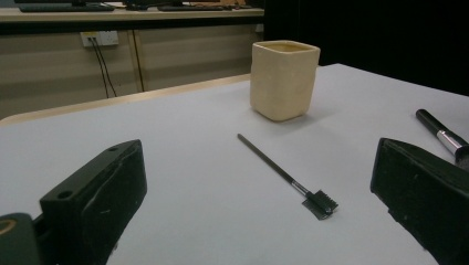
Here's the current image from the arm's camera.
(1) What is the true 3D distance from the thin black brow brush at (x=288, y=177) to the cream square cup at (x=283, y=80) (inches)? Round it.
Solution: About 6 inches
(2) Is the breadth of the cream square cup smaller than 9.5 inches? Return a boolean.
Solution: True
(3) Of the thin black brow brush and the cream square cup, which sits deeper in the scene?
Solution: The cream square cup
